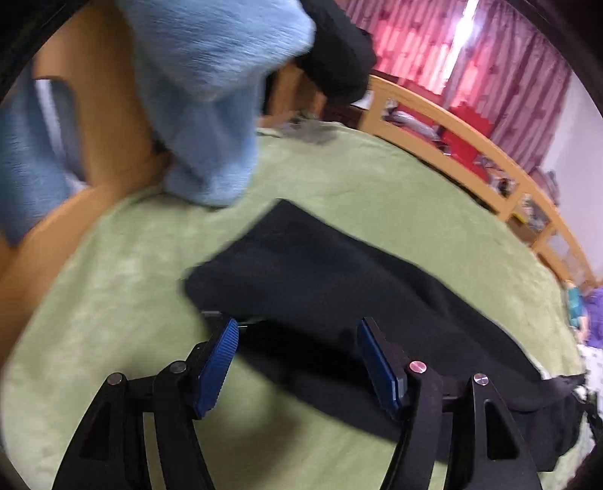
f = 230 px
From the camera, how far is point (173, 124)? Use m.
I'd say 0.25m.

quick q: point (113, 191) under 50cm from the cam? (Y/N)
Y.

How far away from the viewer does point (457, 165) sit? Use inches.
28in from the camera.

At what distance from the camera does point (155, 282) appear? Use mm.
Somewhere near 216mm.

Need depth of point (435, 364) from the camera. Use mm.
The depth is 205mm.

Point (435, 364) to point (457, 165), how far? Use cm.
Around 80cm, point to point.

